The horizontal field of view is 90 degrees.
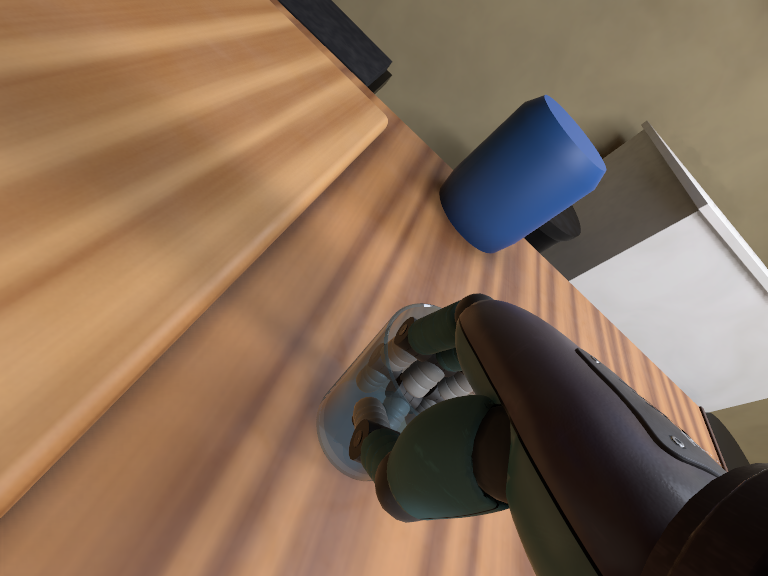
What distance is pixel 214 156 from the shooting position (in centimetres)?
26.8

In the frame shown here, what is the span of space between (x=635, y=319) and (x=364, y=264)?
1.689 m

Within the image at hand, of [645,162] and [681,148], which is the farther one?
[681,148]

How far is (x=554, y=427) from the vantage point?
80 mm

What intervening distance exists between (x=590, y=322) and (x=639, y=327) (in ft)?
4.236

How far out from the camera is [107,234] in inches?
7.77

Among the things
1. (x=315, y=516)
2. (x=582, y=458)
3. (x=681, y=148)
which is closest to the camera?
(x=582, y=458)

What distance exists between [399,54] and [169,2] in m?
2.106

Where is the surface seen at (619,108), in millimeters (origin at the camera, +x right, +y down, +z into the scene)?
(1232, -939, 2015)

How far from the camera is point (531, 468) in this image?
78mm

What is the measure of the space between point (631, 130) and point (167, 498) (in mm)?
2545

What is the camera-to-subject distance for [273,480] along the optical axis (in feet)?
0.695

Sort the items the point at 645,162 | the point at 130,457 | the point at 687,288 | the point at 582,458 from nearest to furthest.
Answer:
1. the point at 582,458
2. the point at 130,457
3. the point at 687,288
4. the point at 645,162

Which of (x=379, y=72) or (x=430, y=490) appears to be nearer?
(x=430, y=490)

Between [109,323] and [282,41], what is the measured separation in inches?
14.10

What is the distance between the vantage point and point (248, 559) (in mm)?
187

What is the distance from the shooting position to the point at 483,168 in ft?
1.475

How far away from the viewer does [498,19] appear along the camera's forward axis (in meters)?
1.913

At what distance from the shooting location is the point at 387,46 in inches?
83.37

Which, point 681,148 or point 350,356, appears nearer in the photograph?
point 350,356

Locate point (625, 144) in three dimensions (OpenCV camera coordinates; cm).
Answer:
(121.3, -72.1, 193.4)

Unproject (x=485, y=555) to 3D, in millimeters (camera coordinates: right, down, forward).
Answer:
(72, 190, 274)

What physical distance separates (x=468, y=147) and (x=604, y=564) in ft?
8.216
